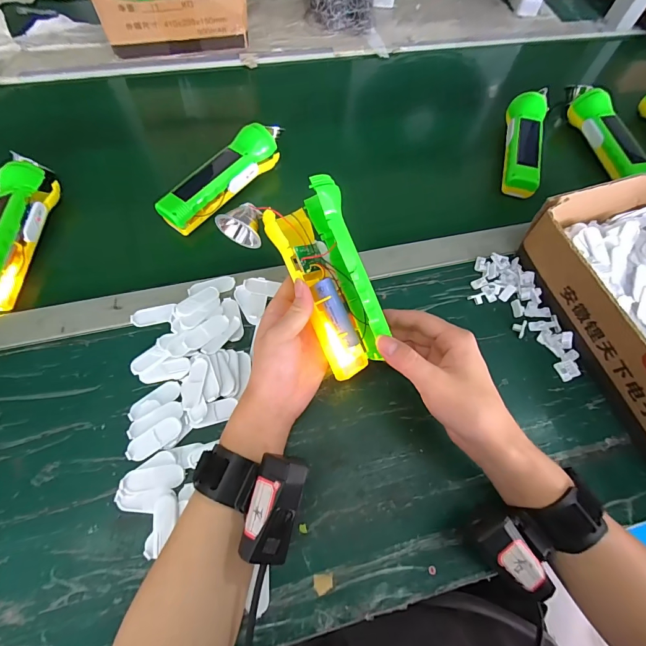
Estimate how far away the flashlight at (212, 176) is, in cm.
44.2
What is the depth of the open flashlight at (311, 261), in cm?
31.9
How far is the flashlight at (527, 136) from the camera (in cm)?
51.4
